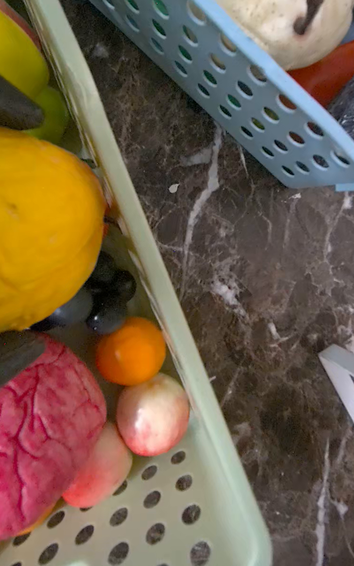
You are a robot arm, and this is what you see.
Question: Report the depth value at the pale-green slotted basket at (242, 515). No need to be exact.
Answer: About 121 mm.

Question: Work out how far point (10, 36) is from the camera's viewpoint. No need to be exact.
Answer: 92 mm or so.

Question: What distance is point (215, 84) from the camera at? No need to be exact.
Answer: Around 136 mm.

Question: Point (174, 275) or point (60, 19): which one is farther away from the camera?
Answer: Point (174, 275), it's more distant.

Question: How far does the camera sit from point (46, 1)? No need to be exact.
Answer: The camera is 84 mm from point (46, 1).

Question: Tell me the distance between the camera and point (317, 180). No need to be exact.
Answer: Roughly 149 mm from the viewpoint.

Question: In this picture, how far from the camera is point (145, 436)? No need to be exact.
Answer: Its depth is about 163 mm.

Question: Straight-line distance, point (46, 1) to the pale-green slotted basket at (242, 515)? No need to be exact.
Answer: Straight line: 174 mm.

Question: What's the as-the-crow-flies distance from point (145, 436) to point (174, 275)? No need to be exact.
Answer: It comes to 79 mm.

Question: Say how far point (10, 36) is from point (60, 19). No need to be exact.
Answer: About 18 mm.

